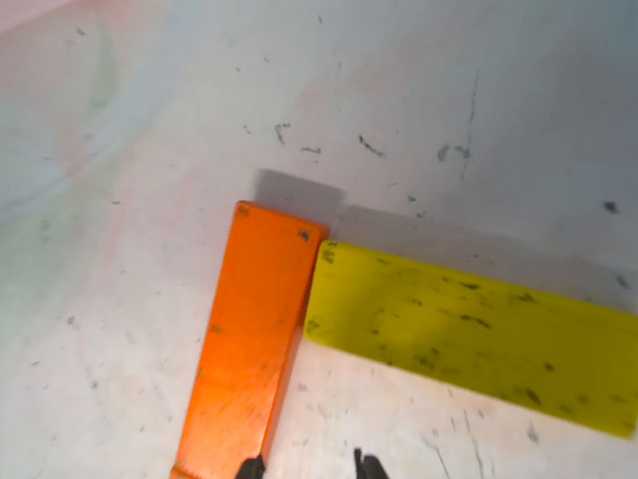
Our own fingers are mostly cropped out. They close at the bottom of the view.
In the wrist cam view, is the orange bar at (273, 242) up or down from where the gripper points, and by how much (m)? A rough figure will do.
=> up: 0.03 m
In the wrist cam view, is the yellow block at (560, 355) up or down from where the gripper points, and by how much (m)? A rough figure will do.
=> up: 0.02 m
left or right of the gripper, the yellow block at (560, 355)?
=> right
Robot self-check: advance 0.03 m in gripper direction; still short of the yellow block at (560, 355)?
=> nope
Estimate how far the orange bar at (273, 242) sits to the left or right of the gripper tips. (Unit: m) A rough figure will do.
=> left: 0.01 m
